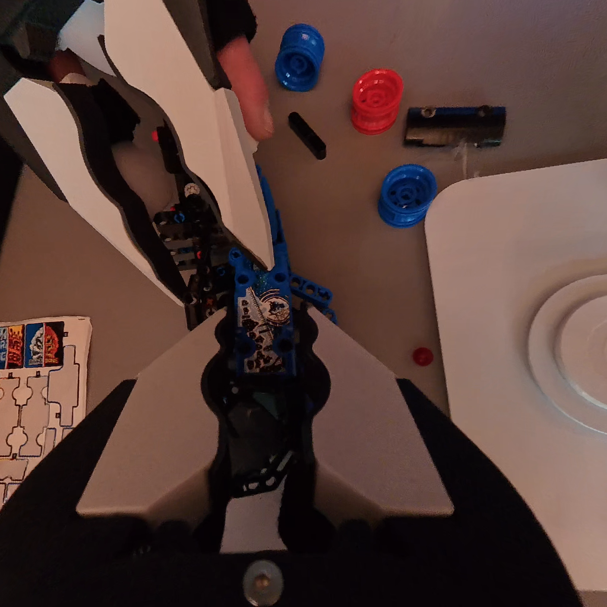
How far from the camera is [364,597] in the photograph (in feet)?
0.147

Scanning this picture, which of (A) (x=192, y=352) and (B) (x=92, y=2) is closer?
(A) (x=192, y=352)

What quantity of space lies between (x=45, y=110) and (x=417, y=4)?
0.270m

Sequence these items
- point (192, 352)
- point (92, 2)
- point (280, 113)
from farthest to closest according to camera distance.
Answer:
1. point (280, 113)
2. point (92, 2)
3. point (192, 352)

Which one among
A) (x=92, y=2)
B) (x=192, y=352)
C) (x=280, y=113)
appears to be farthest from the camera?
(x=280, y=113)

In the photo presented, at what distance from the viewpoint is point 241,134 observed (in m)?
0.131

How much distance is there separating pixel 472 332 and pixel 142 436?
0.192 metres

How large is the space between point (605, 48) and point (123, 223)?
0.310m

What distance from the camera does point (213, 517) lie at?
0.620ft

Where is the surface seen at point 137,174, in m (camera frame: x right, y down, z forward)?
(-0.080, -0.060, 0.165)

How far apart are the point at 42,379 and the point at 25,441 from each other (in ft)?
0.142

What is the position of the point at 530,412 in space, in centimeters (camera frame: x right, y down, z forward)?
(11.9, 6.1, 19.6)

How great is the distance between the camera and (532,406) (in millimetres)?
197

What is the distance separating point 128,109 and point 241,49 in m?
0.063

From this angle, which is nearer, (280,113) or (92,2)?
(92,2)

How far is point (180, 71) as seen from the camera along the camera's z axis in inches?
4.61

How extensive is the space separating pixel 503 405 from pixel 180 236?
19.2cm

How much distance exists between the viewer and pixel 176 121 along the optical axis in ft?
0.404

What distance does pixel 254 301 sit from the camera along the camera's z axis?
14.0 cm

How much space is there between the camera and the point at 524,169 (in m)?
0.241

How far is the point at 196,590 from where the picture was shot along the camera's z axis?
0.140 feet

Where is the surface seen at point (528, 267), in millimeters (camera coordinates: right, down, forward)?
(126, -18, 219)
